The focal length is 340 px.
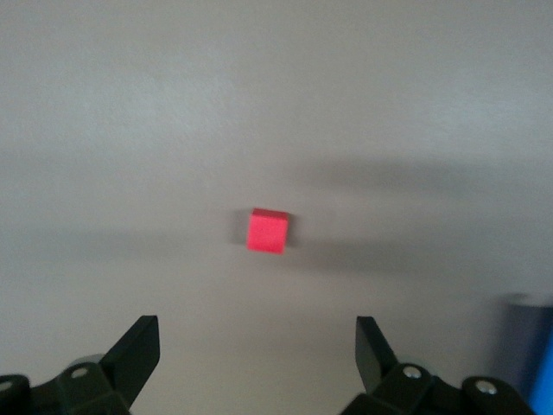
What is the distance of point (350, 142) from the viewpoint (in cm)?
31.2

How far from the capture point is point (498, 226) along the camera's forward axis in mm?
323

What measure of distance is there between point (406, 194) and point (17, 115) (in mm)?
380

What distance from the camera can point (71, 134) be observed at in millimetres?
320

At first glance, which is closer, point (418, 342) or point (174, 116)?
point (174, 116)

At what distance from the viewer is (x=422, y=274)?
33.6 centimetres

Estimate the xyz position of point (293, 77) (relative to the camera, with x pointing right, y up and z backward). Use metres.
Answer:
(0.013, 0.121, -0.302)

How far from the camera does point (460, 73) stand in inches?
11.71

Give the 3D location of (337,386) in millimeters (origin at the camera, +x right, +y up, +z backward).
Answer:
(64, -192, -363)

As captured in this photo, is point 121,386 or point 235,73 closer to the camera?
point 121,386

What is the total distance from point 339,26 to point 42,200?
33.0 centimetres

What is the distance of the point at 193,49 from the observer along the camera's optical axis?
0.987 feet

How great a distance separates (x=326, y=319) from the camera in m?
0.349

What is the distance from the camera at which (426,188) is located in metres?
0.318

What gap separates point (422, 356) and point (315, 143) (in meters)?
0.250

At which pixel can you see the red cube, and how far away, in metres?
(267, 231), 0.308 metres

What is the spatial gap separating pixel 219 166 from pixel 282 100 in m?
0.085

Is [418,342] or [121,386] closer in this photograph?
[121,386]
